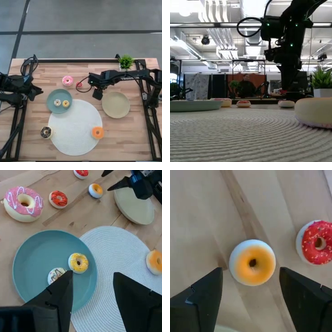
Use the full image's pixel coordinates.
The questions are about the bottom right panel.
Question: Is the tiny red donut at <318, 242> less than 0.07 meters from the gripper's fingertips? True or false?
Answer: false

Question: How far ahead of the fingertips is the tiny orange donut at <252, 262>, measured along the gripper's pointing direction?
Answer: approximately 0.047 meters

